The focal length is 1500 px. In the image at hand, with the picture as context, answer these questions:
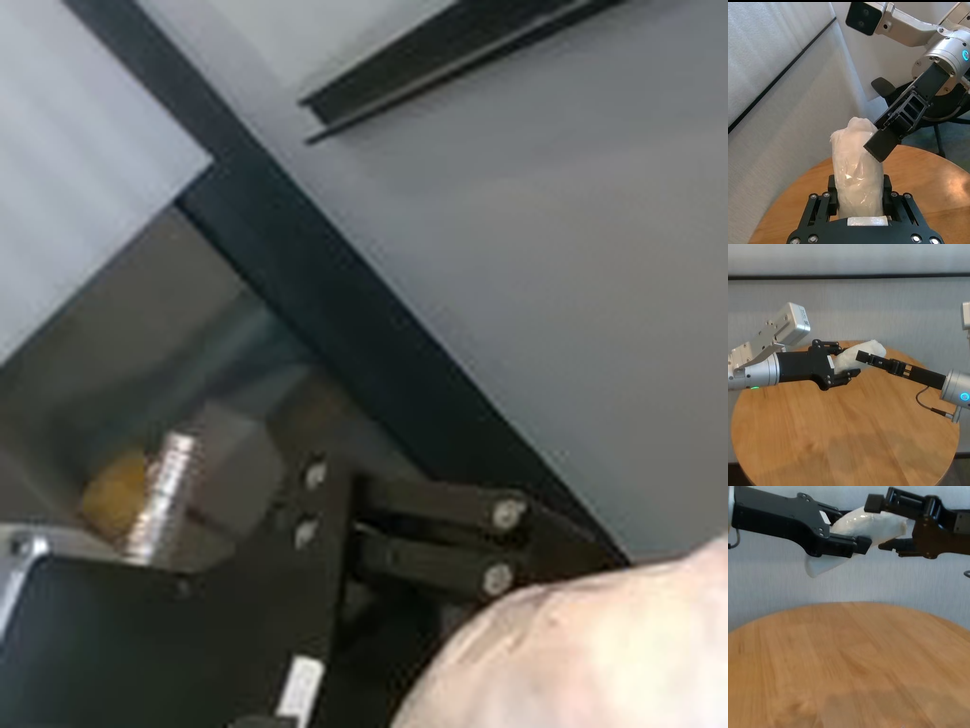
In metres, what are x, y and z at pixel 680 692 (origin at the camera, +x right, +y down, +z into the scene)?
(0.031, 0.032, 0.143)

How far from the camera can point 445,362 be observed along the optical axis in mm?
2466

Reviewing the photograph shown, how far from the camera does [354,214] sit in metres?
2.233

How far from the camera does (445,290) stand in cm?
218.2

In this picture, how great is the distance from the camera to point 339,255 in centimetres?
238.2

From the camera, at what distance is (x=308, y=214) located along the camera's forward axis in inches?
92.96

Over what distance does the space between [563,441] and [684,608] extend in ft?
7.099

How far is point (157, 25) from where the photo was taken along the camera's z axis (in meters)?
2.224

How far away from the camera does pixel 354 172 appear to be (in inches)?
80.32

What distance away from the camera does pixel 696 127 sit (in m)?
1.101

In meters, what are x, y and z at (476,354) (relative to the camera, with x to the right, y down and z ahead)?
(0.178, -0.015, 2.334)

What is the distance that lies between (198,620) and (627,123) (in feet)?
3.284

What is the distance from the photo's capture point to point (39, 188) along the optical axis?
2209 millimetres

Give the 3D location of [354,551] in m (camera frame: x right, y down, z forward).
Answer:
(-0.001, 0.029, 0.235)
